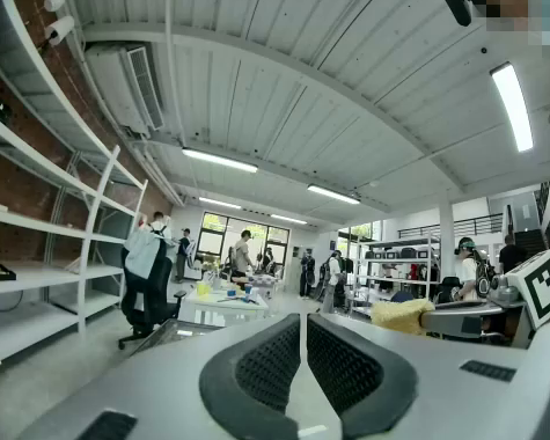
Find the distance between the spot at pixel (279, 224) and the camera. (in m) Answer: 5.600m from the camera.
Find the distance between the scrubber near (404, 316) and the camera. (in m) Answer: 0.159m from the camera.
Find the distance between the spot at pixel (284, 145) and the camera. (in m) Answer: 2.725m from the camera.
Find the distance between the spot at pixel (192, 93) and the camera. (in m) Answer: 1.921m from the camera.
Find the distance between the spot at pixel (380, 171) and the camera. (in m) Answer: 2.778m from the camera.
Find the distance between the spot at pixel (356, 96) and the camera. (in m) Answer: 1.470m from the camera.
